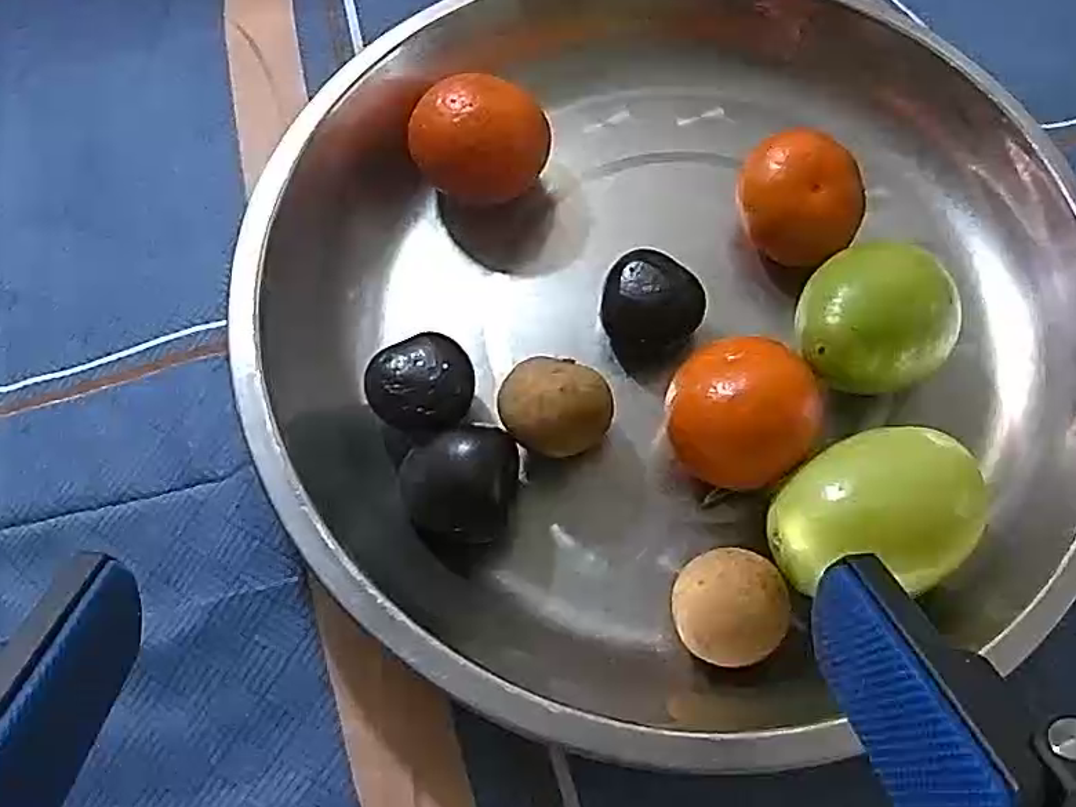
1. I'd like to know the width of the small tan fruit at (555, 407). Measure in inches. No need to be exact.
Roughly 1 inch.
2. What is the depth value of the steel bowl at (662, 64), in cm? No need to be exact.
I'd estimate 26 centimeters.
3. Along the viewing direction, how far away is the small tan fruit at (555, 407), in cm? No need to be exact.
It's about 19 centimeters away.
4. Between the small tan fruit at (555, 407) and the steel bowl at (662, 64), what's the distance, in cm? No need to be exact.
Just about 13 centimeters.
